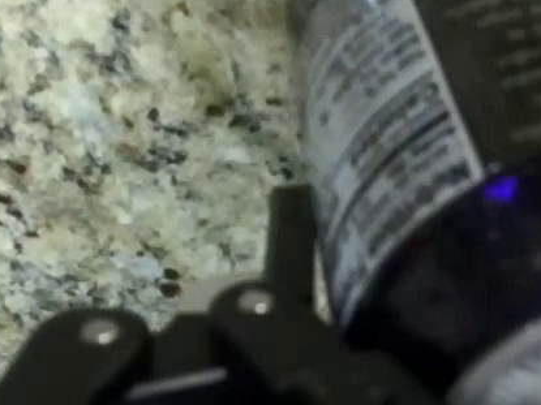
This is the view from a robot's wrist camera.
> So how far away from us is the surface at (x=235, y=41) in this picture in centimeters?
Approx. 22.0 cm
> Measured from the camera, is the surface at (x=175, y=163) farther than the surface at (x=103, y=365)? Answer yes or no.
Yes
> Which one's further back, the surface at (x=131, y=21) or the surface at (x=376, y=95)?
The surface at (x=131, y=21)
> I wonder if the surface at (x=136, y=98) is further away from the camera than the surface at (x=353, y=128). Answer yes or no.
Yes
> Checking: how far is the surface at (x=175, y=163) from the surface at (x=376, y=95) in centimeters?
Approx. 11.0 cm
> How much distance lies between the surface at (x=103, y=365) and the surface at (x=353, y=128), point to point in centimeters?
Approx. 4.9 cm
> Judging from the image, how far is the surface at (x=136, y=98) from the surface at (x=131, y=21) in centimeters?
Approx. 1.9 cm
